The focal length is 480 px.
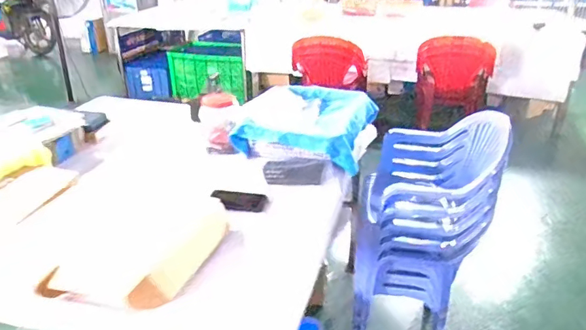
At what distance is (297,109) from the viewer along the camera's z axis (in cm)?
185.4

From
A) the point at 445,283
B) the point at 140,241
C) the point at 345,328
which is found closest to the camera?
the point at 140,241

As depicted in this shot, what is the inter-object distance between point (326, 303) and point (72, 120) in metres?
1.191

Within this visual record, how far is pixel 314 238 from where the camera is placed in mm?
1183

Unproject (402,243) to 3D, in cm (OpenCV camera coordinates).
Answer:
(35.2, 25.3, 154.9)

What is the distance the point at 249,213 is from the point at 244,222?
5.2 cm

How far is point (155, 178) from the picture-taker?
150.6 cm

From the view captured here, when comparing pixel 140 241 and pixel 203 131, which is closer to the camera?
pixel 140 241

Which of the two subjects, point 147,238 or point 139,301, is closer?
point 139,301

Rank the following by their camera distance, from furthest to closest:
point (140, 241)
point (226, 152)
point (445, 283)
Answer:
point (226, 152), point (445, 283), point (140, 241)

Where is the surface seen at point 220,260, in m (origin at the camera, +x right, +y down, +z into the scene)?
(-0.165, 0.215, 1.092)

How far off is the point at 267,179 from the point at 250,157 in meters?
0.171

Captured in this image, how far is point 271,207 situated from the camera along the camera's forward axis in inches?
53.00

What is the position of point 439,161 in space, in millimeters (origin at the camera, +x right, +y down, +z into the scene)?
(552, -14, 1814)

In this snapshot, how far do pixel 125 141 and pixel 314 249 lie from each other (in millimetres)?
910

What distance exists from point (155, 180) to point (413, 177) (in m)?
0.997

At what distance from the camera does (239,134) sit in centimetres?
159.6

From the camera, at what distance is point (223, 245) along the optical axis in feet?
3.811

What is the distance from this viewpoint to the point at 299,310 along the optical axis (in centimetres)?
102.9

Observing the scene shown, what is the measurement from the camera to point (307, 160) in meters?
1.467

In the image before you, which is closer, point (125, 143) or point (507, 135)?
point (507, 135)

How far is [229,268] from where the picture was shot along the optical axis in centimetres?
106.7

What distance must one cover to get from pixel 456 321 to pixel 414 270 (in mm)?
441
